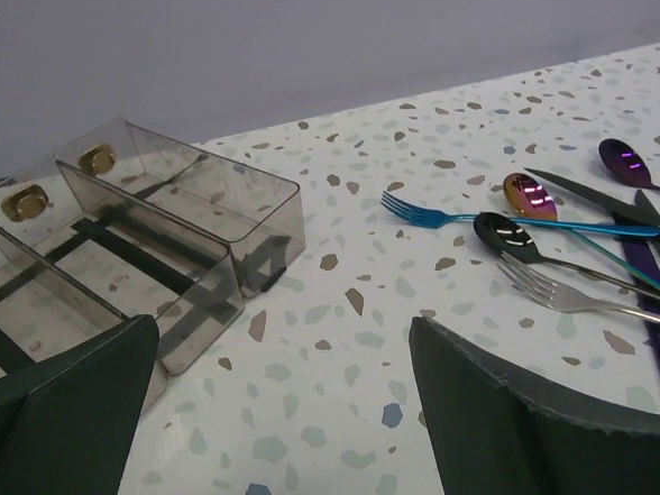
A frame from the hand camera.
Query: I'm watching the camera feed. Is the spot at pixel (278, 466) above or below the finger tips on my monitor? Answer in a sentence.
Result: In the camera image, the spot at pixel (278, 466) is below the finger tips.
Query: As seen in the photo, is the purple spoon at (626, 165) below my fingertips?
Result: No.
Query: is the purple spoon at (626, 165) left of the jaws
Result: no
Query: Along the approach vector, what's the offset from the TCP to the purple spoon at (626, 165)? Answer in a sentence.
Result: The purple spoon at (626, 165) lies ahead of the gripper tips, along the gripper axis, by 9.1 inches.
